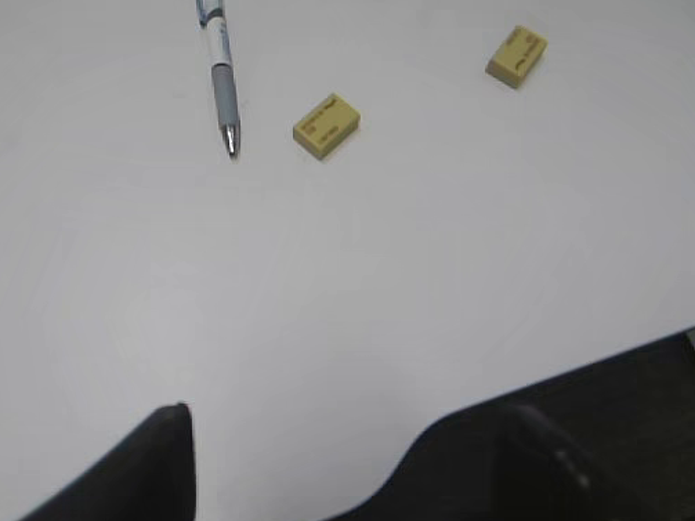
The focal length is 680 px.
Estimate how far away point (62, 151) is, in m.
0.36
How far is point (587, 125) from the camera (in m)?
0.38
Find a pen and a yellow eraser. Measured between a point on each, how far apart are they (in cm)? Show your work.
Pen: pixel (227, 123), depth: about 36.2 cm
Yellow eraser: pixel (332, 120), depth: about 36.2 cm
Gap in the image plane: about 5.6 cm
Depth gap = 36.2 - 36.2 = 0.0 cm
Straight-line distance = sqrt(gap in the image plane^2 + depth gap^2) = sqrt(5.6^2 + 0.0^2) = 5.6 cm
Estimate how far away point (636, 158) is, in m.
0.38
